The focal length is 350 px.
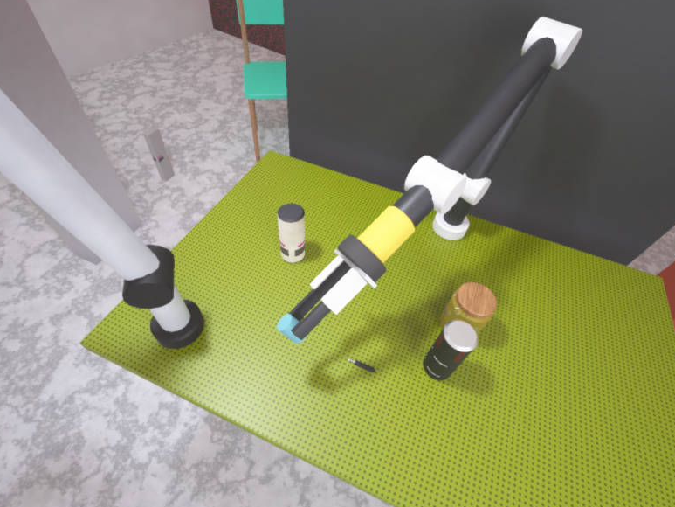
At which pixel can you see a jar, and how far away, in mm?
(470, 306), 598 mm

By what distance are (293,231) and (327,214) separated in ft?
0.659

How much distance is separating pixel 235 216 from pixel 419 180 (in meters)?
0.499

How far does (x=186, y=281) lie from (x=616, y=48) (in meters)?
0.961

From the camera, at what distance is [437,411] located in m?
0.587

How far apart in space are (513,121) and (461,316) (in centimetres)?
37.8

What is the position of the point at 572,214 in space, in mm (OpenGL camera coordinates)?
(634, 106, -933)

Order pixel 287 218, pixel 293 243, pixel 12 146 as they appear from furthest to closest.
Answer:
pixel 293 243, pixel 287 218, pixel 12 146

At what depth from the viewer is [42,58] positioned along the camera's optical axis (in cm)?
116.4

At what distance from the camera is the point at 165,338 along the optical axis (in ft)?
1.962

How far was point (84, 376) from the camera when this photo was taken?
1346 mm

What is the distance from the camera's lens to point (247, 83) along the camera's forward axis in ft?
6.430

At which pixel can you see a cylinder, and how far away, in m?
(287, 327), 0.486 m

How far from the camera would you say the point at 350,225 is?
0.846 metres

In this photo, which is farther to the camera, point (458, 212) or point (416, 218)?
point (458, 212)

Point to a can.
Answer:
(450, 350)

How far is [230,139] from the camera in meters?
2.390

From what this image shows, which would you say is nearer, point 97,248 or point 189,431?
point 97,248

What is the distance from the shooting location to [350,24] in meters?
0.817

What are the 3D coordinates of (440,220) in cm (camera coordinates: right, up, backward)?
(24.7, 7.9, -82.9)
